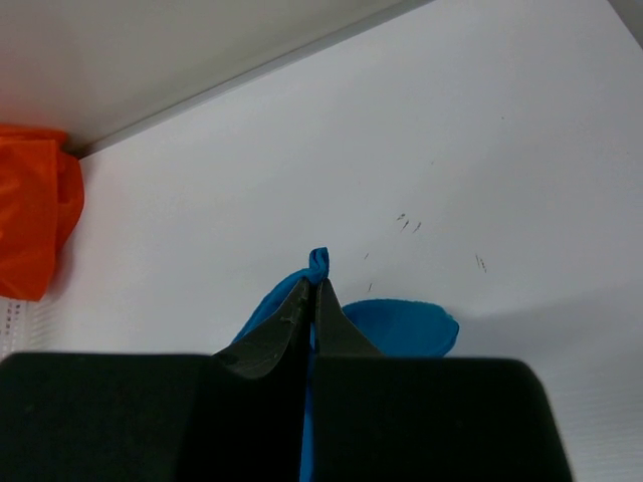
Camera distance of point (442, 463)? roughly 2.9 cm
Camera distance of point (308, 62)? roughly 56.8 cm
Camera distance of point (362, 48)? roughly 54.4 cm
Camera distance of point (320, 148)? roughly 51.4 cm
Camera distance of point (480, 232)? roughly 41.5 cm
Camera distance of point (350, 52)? roughly 54.9 cm
